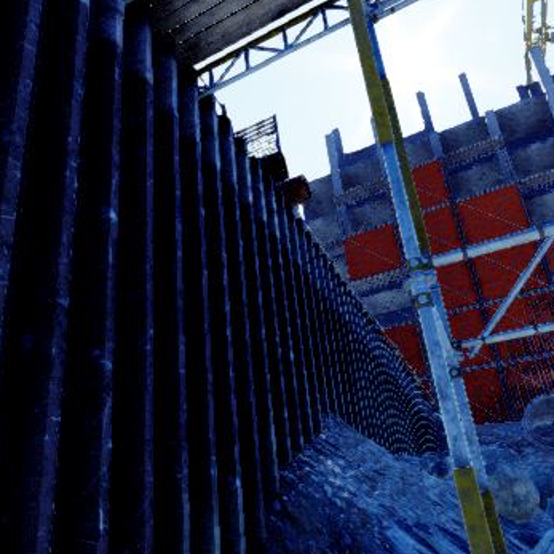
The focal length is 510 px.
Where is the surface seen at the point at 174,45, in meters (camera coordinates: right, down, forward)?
(-1.32, -2.82, 6.59)

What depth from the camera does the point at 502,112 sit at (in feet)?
140

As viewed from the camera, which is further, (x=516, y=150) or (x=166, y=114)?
(x=516, y=150)

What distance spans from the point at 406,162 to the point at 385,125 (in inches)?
67.6

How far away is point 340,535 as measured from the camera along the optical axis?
543 cm

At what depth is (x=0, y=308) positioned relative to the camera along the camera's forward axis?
281 centimetres

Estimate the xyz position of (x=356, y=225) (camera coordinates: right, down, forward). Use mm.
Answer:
(6561, -4105, 46339)

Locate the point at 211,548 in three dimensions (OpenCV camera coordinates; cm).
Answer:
(-57, 235, 413)

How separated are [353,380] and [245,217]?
514 cm

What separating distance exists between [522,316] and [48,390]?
34401 mm

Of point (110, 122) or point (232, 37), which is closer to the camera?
point (110, 122)

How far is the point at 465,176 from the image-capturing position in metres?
42.2

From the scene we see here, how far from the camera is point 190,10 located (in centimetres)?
634

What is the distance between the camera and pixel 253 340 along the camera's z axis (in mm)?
6507

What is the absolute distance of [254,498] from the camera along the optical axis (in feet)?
17.0

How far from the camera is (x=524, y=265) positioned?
34.6 meters

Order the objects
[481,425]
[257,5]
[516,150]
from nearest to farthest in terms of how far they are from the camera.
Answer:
[257,5] < [481,425] < [516,150]

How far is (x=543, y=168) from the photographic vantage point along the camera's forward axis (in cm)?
4260

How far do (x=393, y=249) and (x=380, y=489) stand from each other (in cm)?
3292

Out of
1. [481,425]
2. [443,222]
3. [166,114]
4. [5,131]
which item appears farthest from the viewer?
[443,222]

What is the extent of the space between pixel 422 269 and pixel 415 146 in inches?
1735

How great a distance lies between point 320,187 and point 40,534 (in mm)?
46181
